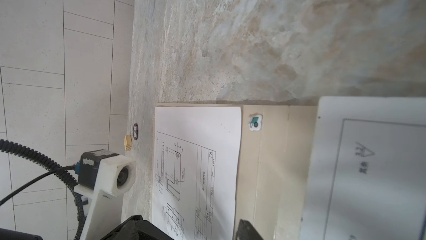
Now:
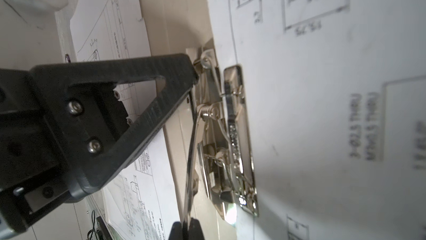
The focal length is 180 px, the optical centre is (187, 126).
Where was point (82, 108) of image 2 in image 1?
moved
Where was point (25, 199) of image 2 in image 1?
out of view
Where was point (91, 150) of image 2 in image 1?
out of view
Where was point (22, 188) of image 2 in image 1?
out of view
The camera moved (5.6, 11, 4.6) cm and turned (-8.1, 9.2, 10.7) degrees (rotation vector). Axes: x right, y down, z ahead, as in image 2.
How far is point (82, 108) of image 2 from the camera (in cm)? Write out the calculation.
Same point in image 1: it moved, so can't triangulate
Estimated depth: about 10.1 cm
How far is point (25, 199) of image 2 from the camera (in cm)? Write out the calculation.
Same point in image 1: out of view, so can't triangulate
Estimated depth: about 8.6 cm
